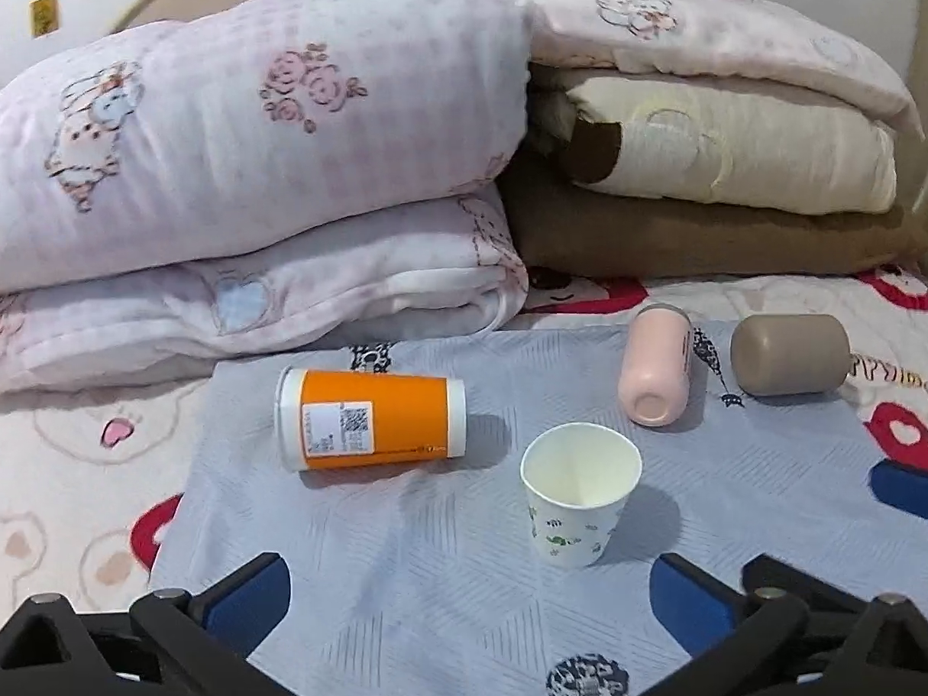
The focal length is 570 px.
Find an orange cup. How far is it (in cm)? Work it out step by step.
Location: (373, 428)
Edge pixels: (276, 420), (465, 420)
Size in pixels = 465 - 276 = 189 px
Physical size ~ 13.3 cm
Distance from the camera = focal length * physical size / size in pixels = 570 * 13.3 / 189 = 40.1 cm
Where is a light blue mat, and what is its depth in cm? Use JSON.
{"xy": [441, 603], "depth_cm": 35.2}
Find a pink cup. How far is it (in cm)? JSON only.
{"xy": [655, 374], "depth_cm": 43.1}
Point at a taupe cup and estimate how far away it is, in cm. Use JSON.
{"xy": [789, 353], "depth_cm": 44.1}
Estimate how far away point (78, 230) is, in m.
0.40
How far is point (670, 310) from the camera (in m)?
0.48
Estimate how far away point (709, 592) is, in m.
0.11
